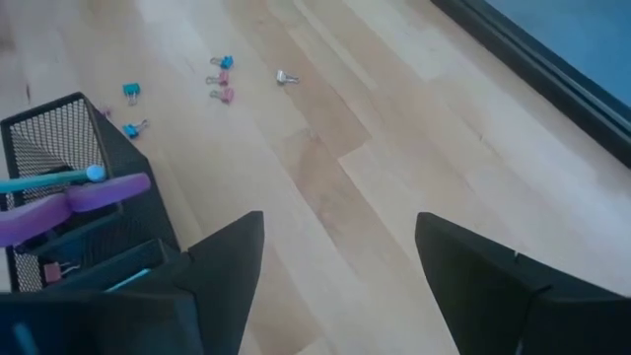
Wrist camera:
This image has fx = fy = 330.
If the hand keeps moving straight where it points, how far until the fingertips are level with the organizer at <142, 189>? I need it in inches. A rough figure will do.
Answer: The organizer at <142, 189>: 2 inches.
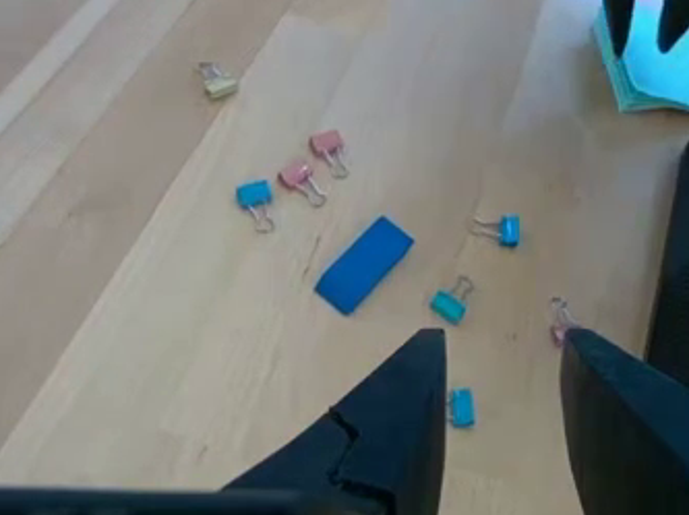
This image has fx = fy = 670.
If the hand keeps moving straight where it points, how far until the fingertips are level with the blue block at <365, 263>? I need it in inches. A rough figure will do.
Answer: The blue block at <365, 263>: 7 inches.
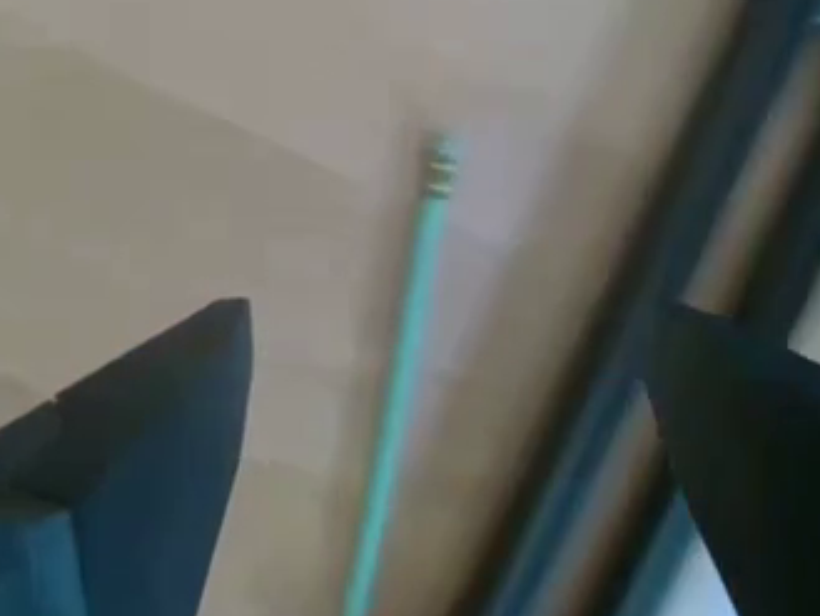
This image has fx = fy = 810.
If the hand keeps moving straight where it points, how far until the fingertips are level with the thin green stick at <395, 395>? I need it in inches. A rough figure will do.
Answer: The thin green stick at <395, 395>: 5 inches.
